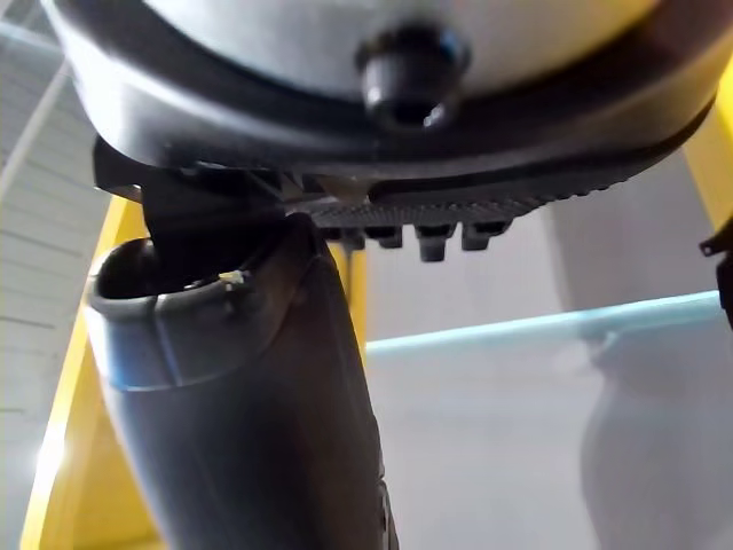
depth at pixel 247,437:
0.064 metres
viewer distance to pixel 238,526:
0.069 metres
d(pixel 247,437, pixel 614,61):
0.087 metres
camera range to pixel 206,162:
0.063 metres
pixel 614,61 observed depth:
0.052 metres
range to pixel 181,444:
0.064 metres
